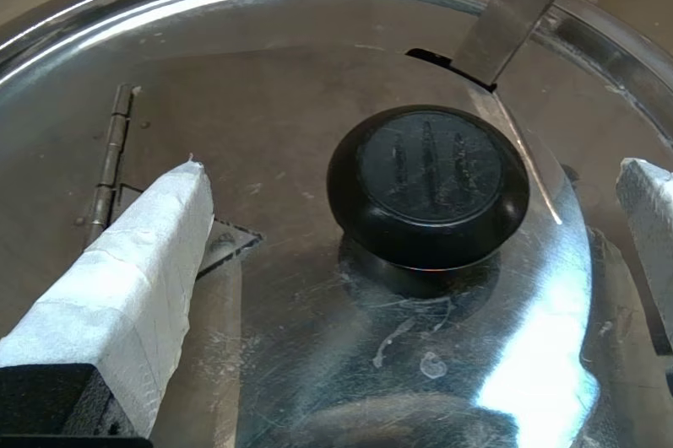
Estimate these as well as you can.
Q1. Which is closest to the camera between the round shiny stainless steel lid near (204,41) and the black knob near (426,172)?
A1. The black knob

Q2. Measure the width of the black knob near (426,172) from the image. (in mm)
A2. 43 mm

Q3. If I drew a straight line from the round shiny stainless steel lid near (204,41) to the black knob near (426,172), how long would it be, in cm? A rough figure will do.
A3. 10 cm

